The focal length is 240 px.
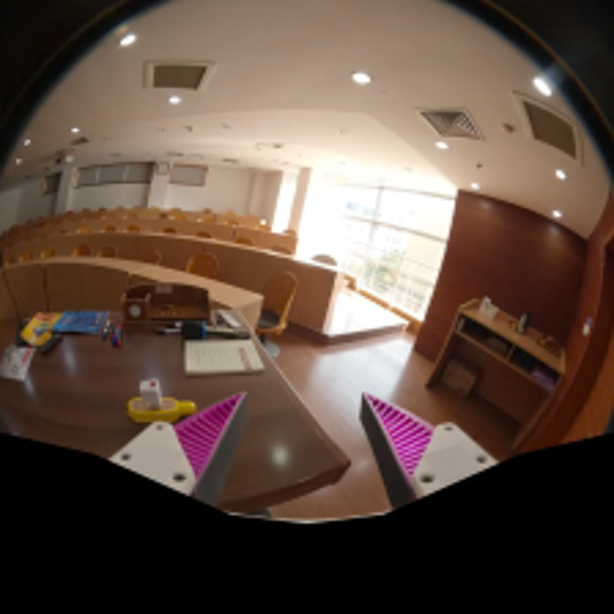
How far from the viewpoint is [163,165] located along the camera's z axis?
5088mm

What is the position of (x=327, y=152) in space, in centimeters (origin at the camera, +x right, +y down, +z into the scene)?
(31.8, -242.5, 321.1)

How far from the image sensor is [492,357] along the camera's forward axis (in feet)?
7.943

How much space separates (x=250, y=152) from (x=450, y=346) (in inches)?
187.52

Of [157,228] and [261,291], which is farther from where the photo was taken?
[157,228]

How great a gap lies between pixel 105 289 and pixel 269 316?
1808 millimetres

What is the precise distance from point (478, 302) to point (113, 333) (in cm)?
347.5

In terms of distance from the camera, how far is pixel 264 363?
798 mm

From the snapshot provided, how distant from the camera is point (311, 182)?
5.540 metres

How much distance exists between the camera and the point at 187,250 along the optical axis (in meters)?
2.933

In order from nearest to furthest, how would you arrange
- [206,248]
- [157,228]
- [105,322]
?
[105,322]
[206,248]
[157,228]

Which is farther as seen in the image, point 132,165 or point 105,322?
point 132,165

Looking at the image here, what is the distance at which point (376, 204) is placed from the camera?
4.796 metres

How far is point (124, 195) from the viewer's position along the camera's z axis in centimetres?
487.5

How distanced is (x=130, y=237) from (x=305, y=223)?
4.290 metres

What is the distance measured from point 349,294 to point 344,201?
8.115ft

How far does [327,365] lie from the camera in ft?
8.621

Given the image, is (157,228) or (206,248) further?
(157,228)

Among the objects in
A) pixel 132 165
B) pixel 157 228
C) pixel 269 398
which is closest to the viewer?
pixel 269 398

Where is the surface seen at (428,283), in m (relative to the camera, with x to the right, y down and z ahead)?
(2.214, -0.408, 3.966)

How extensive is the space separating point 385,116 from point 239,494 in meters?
2.256

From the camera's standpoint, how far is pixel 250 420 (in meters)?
0.546

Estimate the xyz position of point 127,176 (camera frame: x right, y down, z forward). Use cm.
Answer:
(-529.6, -380.5, 465.5)
